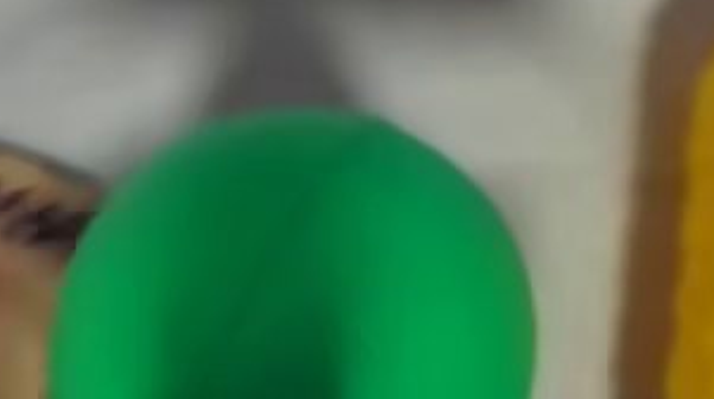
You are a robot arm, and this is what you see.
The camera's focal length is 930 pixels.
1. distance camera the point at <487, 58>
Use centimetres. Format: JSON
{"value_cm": 35.1}
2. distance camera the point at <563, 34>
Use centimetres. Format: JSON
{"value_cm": 35.2}
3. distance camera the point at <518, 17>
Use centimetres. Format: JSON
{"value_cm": 35.2}
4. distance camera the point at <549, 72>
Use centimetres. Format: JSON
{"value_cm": 35.2}
